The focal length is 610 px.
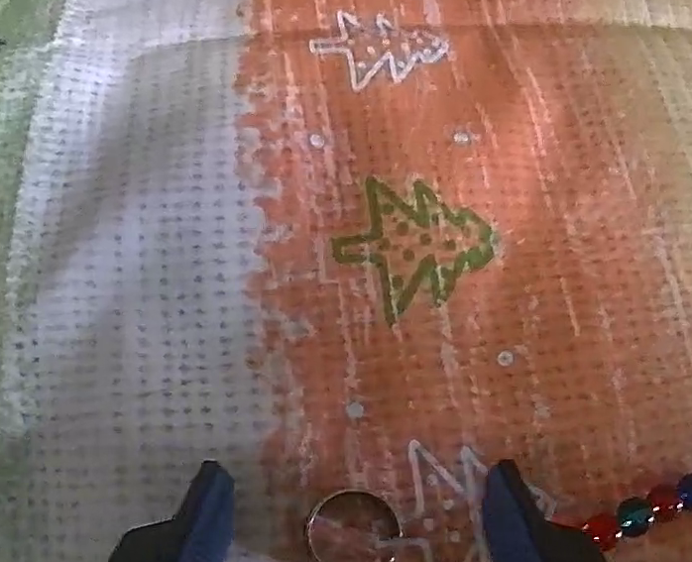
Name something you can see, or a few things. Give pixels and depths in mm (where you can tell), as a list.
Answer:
- silver ring [352,532]
- striped cloth [149,170]: 153 mm

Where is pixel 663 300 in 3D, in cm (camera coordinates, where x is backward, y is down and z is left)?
(-14.5, 0.4, -8.3)

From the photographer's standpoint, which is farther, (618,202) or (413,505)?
(618,202)

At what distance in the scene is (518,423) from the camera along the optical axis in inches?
5.21

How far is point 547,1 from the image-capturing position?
0.186 metres

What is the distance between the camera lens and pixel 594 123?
0.545 feet

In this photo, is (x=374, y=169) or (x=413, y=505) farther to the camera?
(x=374, y=169)

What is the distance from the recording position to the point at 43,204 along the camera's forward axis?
148 millimetres

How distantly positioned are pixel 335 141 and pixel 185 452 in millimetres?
88

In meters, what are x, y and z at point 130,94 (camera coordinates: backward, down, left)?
(-0.165, -0.055, 0.063)

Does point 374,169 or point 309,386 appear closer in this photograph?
point 309,386

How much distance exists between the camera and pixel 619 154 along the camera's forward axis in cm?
16.2

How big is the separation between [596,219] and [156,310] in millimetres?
115

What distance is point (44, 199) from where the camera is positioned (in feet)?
0.487

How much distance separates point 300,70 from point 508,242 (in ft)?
0.252

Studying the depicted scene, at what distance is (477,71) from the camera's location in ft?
0.564

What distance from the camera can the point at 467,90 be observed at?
169mm

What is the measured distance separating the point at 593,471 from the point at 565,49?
12.9 centimetres
